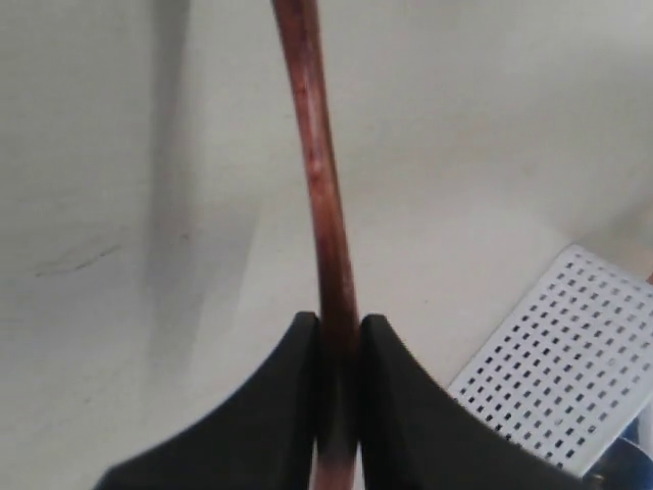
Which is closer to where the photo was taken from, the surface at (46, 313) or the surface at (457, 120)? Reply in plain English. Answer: Of the surface at (46, 313) and the surface at (457, 120), the lower depth value goes to the surface at (46, 313).
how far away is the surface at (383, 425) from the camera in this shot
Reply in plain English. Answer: From the look of it, the surface at (383, 425) is 0.084 meters from the camera.
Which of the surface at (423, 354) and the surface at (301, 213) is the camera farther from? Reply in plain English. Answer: Between the surface at (423, 354) and the surface at (301, 213), the object deeper in the scene is the surface at (423, 354).
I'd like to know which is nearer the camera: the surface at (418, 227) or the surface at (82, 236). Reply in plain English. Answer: Between the surface at (418, 227) and the surface at (82, 236), the one more in the foreground is the surface at (82, 236).
